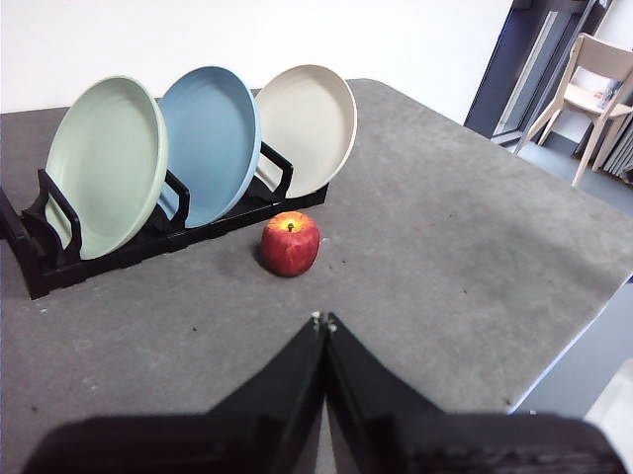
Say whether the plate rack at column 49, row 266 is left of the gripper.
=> Yes
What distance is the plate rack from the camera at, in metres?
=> 0.458 metres
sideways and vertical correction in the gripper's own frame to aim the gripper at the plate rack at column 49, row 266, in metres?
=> Left by 0.277 metres, then down by 0.116 metres
